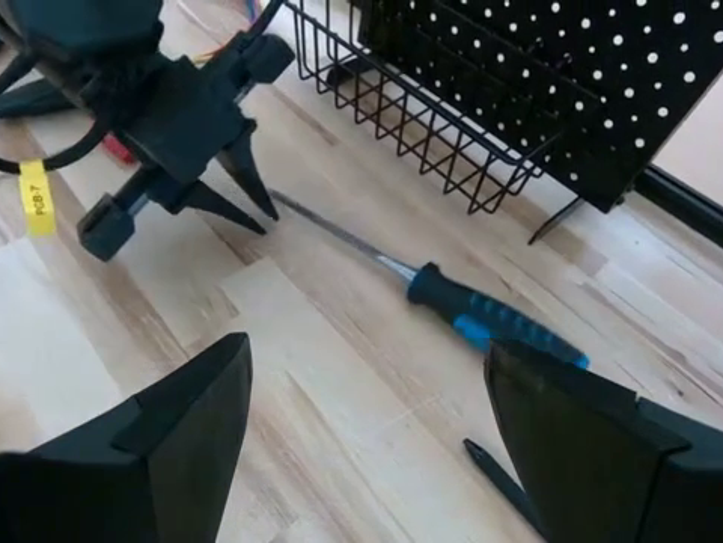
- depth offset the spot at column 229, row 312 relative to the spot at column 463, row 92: -120mm
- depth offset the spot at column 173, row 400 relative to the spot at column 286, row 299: -272mm
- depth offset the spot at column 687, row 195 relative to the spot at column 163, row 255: 98mm
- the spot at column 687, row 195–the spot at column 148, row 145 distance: 444mm
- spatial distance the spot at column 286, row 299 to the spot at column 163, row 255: 97mm
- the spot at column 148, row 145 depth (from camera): 248mm
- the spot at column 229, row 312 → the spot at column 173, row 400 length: 266mm
